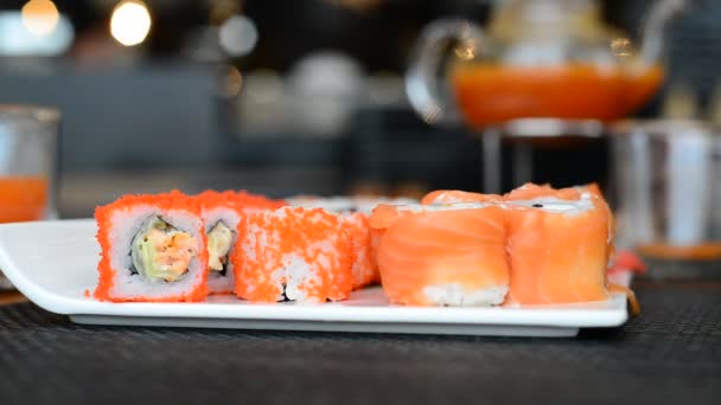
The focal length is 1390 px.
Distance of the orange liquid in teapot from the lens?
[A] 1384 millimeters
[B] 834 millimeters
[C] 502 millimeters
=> [B] 834 millimeters
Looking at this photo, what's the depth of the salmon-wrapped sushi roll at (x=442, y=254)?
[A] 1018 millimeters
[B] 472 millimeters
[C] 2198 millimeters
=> [B] 472 millimeters
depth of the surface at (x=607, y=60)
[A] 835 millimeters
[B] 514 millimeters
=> [A] 835 millimeters
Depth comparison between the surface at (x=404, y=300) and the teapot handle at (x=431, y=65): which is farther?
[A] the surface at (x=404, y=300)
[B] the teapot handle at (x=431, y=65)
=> [B] the teapot handle at (x=431, y=65)
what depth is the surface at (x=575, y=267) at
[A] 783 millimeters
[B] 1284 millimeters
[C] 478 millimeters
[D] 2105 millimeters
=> [C] 478 millimeters
